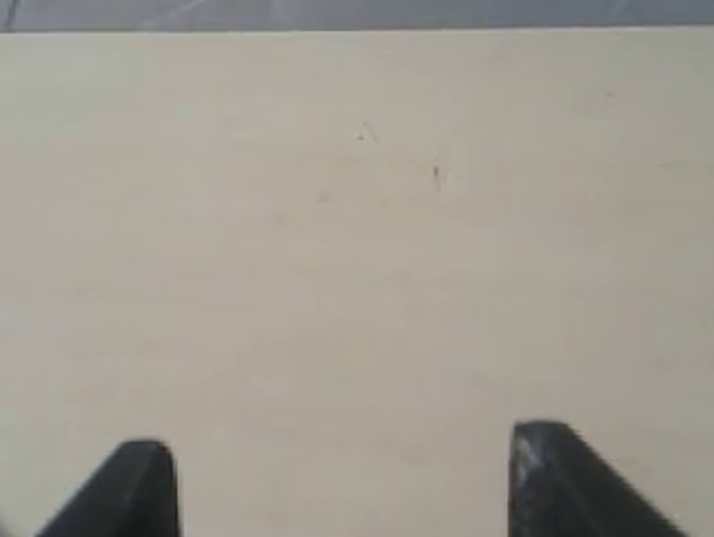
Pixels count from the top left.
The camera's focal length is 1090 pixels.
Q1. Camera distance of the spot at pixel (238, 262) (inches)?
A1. 18.7 inches

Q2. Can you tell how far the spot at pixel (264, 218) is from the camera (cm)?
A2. 50.3 centimetres

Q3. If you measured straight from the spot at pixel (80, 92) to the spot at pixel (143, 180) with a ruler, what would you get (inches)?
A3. 4.8 inches

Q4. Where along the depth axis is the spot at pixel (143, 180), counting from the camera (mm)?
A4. 541 millimetres

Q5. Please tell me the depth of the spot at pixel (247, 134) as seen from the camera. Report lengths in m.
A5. 0.575 metres

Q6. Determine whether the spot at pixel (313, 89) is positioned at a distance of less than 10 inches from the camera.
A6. no

